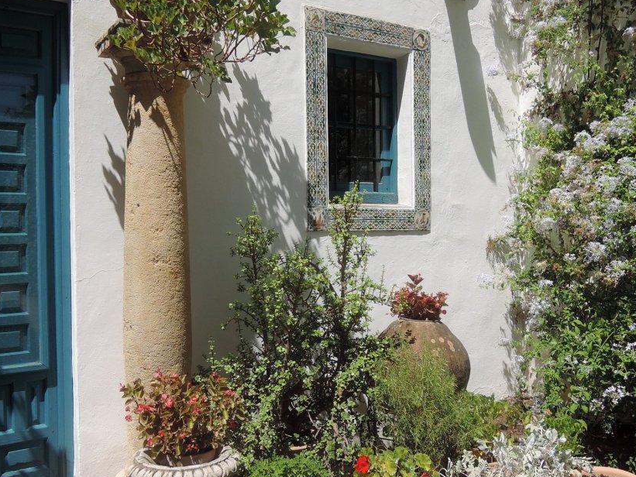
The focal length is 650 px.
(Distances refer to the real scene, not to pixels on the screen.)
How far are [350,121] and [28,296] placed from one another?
2.72 m

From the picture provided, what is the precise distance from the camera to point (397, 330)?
4.65 meters

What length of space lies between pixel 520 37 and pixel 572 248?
2.14m

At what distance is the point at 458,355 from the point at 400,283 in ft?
2.88

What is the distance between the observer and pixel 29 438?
13.5 feet

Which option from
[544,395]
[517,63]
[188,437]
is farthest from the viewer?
[517,63]

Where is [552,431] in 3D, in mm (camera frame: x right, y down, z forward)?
(1377, 1135, 3747)

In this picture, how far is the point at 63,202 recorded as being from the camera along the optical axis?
4.15 metres

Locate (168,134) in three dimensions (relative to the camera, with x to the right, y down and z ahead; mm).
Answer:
(-850, -596, 3807)

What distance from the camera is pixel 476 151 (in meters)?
5.72

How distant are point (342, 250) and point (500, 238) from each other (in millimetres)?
2037

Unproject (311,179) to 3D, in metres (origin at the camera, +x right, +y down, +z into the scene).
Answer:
(-0.04, -0.44, 4.83)

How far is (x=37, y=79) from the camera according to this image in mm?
4119

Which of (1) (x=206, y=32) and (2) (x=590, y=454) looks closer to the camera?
(1) (x=206, y=32)

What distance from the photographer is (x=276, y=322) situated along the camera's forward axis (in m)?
3.99

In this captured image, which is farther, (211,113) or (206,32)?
(211,113)

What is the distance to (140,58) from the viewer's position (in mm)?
3407

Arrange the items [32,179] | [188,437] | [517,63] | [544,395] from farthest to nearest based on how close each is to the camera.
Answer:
[517,63], [544,395], [32,179], [188,437]

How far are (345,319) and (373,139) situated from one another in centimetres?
190

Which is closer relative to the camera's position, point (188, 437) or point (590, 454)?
point (188, 437)

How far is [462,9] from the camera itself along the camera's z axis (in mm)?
5625

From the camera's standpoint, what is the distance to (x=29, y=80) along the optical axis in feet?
13.5

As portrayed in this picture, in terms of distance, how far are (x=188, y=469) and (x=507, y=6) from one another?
15.8 ft
